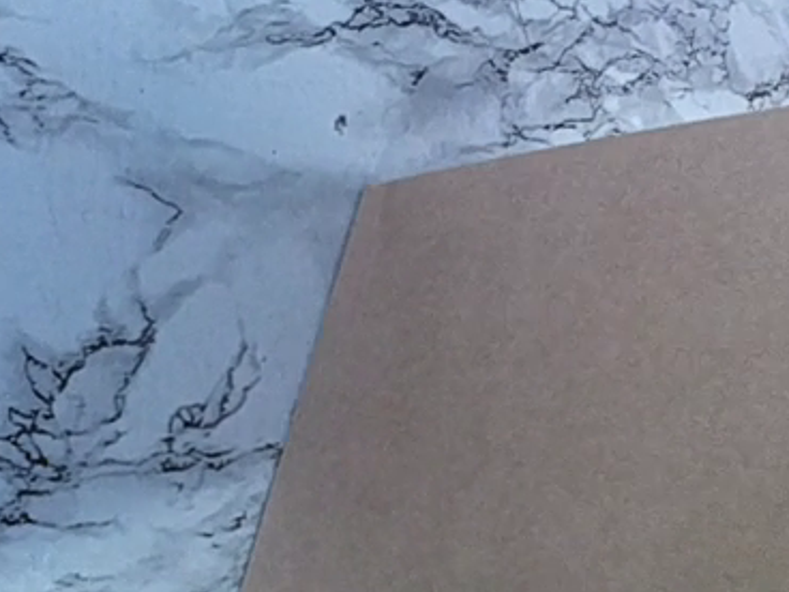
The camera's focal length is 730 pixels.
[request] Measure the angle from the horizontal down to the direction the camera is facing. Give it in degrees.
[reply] Approx. 54 deg
